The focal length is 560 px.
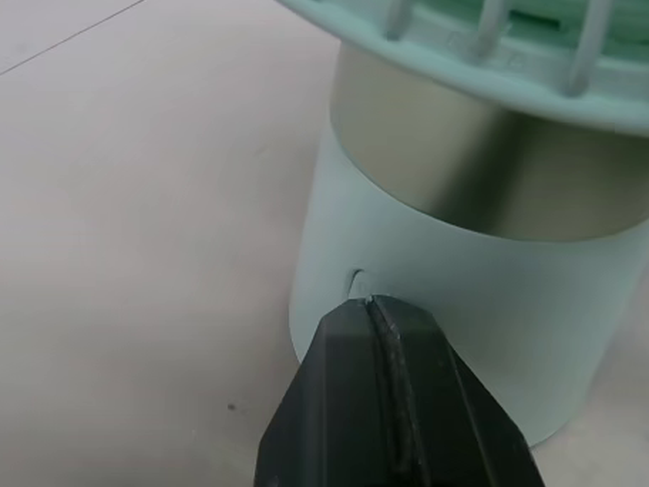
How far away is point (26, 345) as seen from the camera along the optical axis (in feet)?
0.435

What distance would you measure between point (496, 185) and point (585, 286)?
0.028 metres

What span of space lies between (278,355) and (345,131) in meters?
0.059

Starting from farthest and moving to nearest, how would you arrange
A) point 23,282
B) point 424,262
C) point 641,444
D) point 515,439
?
1. point 23,282
2. point 641,444
3. point 424,262
4. point 515,439

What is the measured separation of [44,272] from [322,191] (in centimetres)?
8.6

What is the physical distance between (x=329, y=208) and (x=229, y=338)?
47 mm

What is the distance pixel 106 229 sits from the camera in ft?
0.541

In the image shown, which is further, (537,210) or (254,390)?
(254,390)

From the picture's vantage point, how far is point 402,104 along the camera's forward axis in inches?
3.38

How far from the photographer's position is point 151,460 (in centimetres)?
11.2

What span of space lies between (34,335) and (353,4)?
0.371 ft

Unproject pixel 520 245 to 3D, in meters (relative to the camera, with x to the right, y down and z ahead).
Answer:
(0.031, 0.000, 0.087)

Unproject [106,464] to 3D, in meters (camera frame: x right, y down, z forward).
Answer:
(-0.044, 0.045, 0.111)

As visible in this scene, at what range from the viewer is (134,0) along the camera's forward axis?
11.52 inches

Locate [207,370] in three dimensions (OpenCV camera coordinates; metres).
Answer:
(-0.027, 0.030, 0.129)

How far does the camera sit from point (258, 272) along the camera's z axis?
153 millimetres

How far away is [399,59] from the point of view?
0.204 feet

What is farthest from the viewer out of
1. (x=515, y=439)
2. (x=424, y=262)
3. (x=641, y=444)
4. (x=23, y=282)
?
(x=23, y=282)

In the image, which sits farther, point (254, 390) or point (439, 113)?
point (254, 390)

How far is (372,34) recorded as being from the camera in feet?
0.204

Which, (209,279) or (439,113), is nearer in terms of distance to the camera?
(439,113)

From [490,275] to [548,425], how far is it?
4.7cm

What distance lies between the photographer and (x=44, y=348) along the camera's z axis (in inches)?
5.21
